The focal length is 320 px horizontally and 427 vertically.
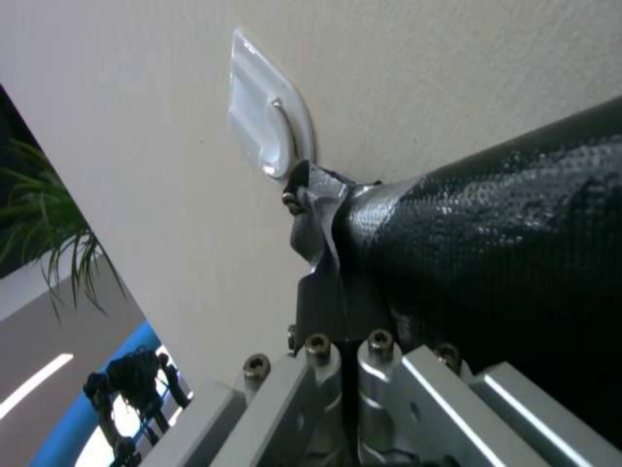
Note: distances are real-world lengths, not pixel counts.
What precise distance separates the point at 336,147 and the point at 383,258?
4.3cm

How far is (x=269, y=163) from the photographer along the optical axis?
155 mm

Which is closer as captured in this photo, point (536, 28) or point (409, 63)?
point (536, 28)

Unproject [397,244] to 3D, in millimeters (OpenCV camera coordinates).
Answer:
(28, 3, 105)

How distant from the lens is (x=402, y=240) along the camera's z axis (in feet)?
0.34

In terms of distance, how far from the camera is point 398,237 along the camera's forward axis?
0.10 m

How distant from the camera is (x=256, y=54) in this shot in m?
0.14

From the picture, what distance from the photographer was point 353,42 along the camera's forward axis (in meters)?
0.11

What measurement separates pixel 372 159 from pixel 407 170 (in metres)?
0.01

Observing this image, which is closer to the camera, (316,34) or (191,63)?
(316,34)

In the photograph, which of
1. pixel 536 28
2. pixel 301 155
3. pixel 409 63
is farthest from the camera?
pixel 301 155

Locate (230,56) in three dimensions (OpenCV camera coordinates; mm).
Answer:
(-39, -64, 151)

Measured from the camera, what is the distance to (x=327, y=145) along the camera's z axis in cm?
13.5

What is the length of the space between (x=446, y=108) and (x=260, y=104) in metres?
0.09

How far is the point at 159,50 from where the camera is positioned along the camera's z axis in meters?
0.20

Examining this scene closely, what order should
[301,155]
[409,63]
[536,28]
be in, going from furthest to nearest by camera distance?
[301,155] > [409,63] > [536,28]

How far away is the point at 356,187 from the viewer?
12.2 centimetres

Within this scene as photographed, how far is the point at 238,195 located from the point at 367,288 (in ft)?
0.38

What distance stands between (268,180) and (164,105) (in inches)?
4.14

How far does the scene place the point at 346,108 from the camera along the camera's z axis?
121mm

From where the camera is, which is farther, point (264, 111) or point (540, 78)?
point (264, 111)

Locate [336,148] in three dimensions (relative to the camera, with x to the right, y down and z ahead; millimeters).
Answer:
(10, -27, 132)

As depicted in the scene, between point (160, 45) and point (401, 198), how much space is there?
171mm
